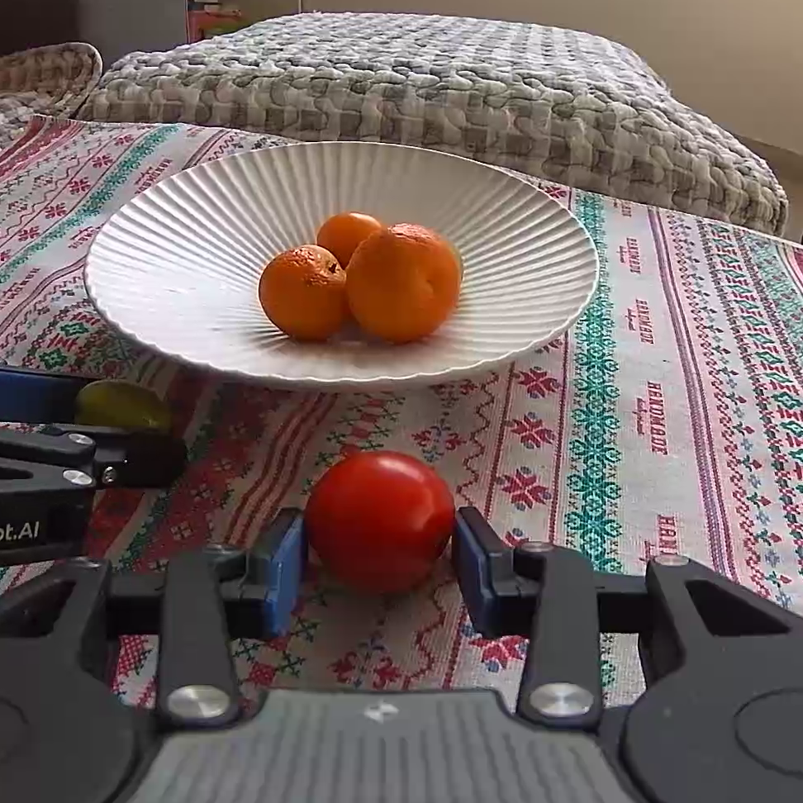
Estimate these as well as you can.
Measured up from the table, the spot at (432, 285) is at 1.5 inches.
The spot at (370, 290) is 1.4 inches above the table.
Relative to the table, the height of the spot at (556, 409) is 0.0 inches.
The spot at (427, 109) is 1.3 inches above the table.
